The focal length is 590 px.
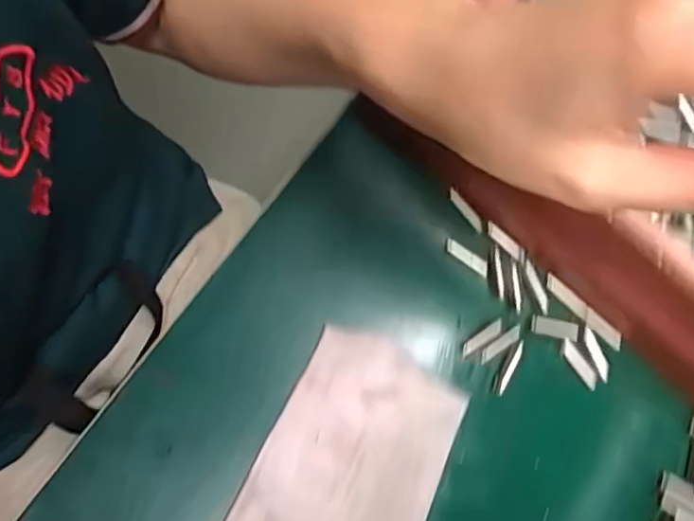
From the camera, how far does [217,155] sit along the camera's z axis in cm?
57.4

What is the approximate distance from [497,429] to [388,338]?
0.236 feet

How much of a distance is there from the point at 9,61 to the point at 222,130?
13.97 inches

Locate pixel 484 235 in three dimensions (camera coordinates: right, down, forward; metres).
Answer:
(0.073, -0.013, 0.309)

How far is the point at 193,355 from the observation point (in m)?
0.291

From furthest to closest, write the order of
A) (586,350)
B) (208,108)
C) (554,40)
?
(208,108), (586,350), (554,40)

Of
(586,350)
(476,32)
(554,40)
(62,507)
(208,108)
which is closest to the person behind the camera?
(554,40)

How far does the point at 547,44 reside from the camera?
0.147 metres

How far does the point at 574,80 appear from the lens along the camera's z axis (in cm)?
14.6

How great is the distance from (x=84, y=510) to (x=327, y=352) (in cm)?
13.1

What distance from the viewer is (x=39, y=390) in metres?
0.374

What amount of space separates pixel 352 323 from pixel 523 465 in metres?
0.110

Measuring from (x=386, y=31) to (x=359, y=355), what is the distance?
0.522ft

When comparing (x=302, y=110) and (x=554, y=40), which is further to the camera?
(x=302, y=110)

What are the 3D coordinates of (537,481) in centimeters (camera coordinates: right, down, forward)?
(9.4, 10.9, 28.7)

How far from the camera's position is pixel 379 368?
29.2 cm

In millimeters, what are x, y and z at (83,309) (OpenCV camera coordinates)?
(-163, 30, 368)

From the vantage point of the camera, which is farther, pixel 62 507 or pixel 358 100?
pixel 358 100

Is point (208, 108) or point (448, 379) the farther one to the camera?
point (208, 108)

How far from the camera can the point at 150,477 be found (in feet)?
0.904

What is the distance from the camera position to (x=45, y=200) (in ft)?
0.815

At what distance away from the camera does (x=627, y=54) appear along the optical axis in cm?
13.5

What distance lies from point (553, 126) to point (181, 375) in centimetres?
21.2
